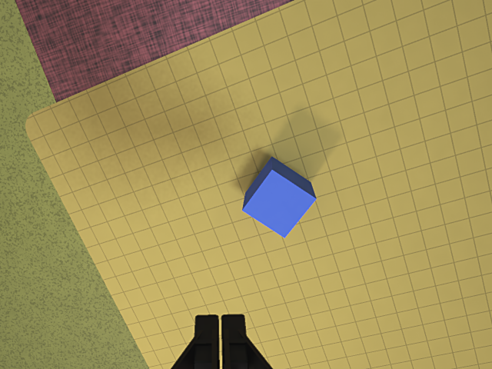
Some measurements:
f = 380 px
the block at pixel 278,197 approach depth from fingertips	13.4 cm.
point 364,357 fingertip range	26.9 cm.
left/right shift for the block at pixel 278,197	4.4 cm right.
